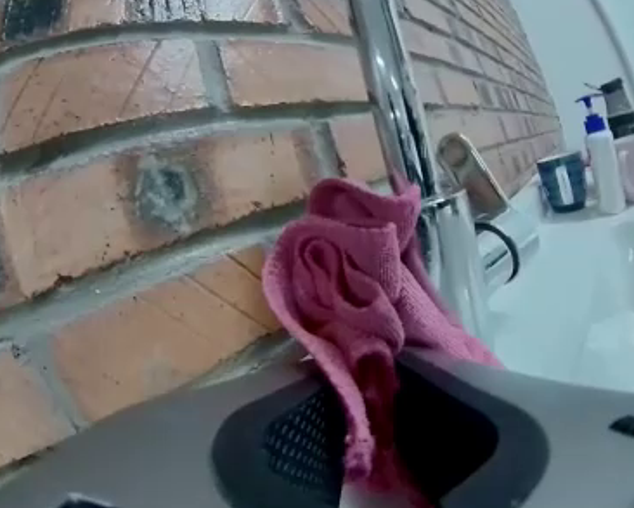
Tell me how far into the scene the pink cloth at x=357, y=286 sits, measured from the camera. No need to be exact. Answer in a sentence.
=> The depth of the pink cloth at x=357, y=286 is 0.10 meters.
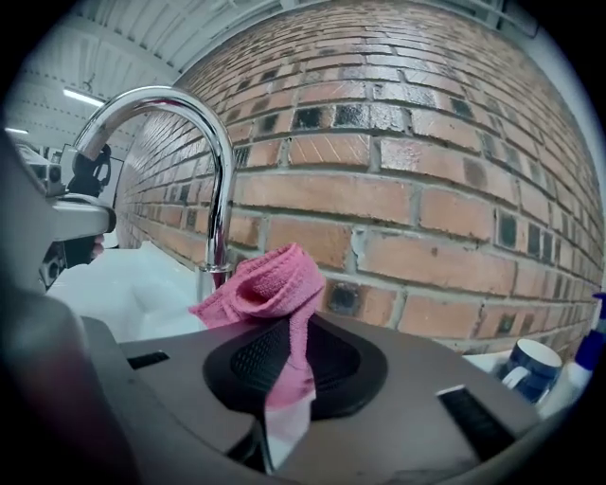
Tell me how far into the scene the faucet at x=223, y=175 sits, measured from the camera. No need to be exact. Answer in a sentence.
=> The depth of the faucet at x=223, y=175 is 0.12 meters.
